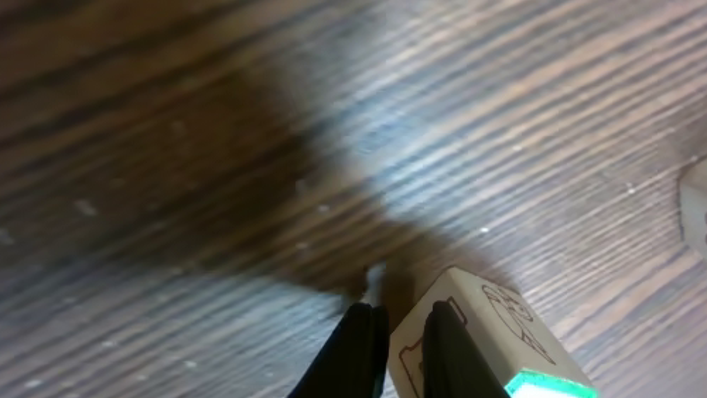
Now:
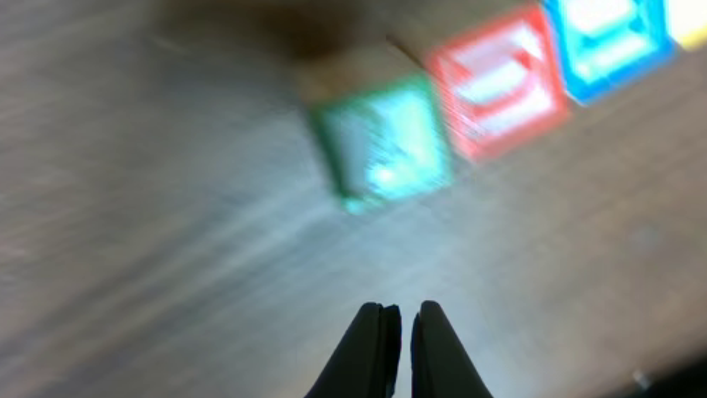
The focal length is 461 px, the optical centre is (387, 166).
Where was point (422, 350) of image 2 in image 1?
on the gripper
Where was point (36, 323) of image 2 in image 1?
out of view
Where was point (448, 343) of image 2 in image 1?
on the gripper
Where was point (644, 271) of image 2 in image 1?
out of view
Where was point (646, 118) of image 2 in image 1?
out of view
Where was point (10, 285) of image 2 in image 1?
out of view
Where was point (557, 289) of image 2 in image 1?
out of view
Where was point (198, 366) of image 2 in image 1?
out of view
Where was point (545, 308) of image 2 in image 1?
out of view
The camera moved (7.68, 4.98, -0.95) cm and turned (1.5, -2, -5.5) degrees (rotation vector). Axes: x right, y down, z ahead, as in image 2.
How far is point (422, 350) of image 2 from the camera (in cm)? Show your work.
In image 1: it moves with the camera, so can't triangulate
Depth by eye ≈ 7.1 cm
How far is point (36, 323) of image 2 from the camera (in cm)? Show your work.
In image 1: out of view, so can't triangulate
Depth by eye ≈ 14.2 cm
